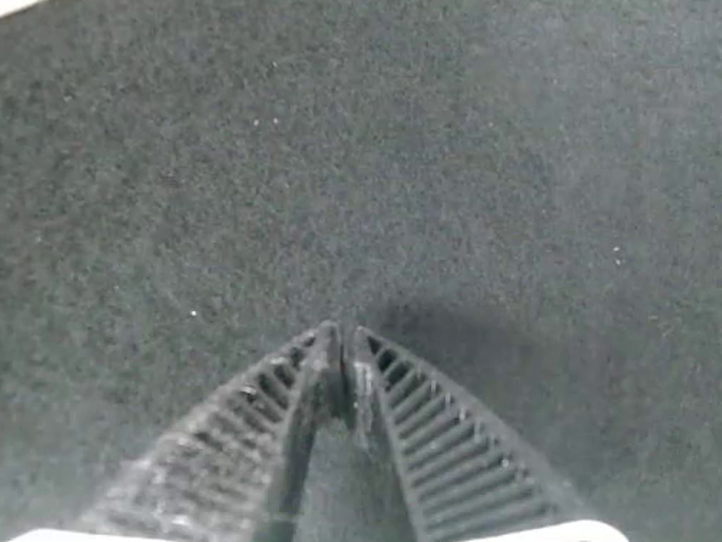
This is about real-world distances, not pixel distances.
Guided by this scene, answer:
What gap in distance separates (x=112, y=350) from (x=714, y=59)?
0.151 metres

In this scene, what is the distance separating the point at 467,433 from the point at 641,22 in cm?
11.3

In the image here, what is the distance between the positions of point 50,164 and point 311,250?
56 millimetres

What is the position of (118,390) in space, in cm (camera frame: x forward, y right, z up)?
(13.2, -4.8, -2.4)

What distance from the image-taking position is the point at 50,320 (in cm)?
13.3

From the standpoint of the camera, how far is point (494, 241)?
5.61 inches

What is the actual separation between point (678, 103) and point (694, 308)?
0.158 ft

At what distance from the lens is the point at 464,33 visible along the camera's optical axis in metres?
0.149

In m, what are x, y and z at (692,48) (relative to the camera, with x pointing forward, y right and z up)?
(0.153, 0.079, 0.053)

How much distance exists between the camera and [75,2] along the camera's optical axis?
5.59 inches

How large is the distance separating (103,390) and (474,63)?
10.6 centimetres

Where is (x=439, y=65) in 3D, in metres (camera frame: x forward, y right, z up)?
(0.147, 0.018, 0.047)

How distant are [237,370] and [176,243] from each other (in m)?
0.029

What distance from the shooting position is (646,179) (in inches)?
5.80

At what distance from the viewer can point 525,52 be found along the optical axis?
0.149 metres

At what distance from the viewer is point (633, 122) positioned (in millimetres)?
149

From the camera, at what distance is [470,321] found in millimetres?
139

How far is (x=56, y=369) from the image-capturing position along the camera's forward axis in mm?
132
